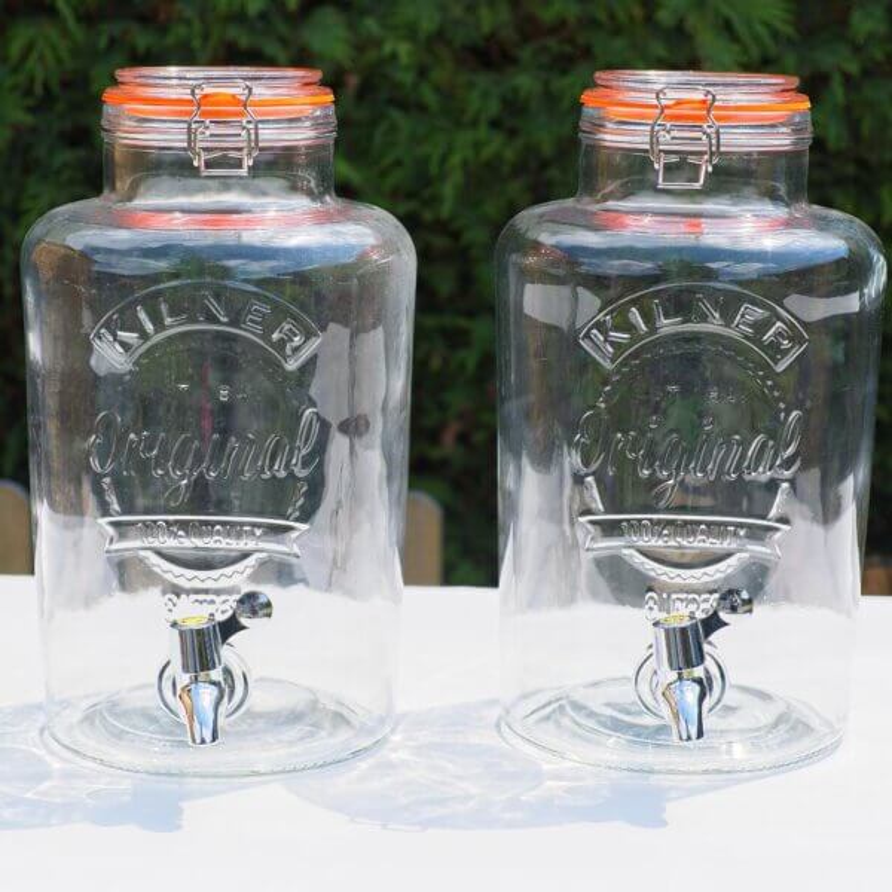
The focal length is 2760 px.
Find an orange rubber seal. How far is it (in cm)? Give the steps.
Pixel: (693, 107)
Edge pixels: (580, 101), (806, 110)
Size in pixels = √((806 - 580)² + (110 - 101)²) = 226 px
Actual size ≈ 12.0 cm
Distance = focal length × actual size / size in pixels = 2760 × 12.0 / 226 = 146.5 cm
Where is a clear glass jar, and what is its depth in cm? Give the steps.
Pixel: (220, 431)
Edge pixels: (220, 69), (220, 770)
Size in pixels = 770 - 69 = 701 px
Actual size ≈ 37.8 cm
Distance = focal length × actual size / size in pixels = 2760 × 37.8 / 701 = 148.8 cm
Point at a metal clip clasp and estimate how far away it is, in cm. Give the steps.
Pixel: (684, 140)
Edge pixels: (681, 188), (687, 92)
Size in pixels = √((687 - 681)² + (188 - 92)²) = 96 px
Actual size ≈ 5.0 cm
Distance = focal length × actual size / size in pixels = 2760 × 5.0 / 96 = 143.8 cm
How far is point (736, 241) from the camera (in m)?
1.47
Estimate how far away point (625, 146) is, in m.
1.48
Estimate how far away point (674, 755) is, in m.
1.48
